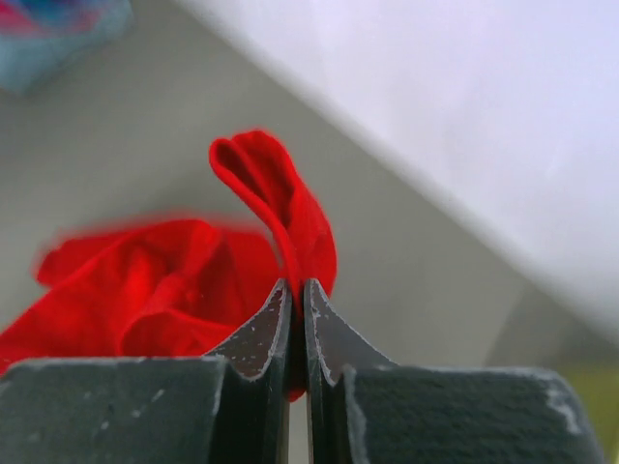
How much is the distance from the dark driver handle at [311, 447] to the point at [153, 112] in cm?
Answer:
No dark driver handle visible
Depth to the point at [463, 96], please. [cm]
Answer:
39.3 cm
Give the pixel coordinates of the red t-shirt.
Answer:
[174, 280]
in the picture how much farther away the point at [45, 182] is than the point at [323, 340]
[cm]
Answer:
36.2 cm
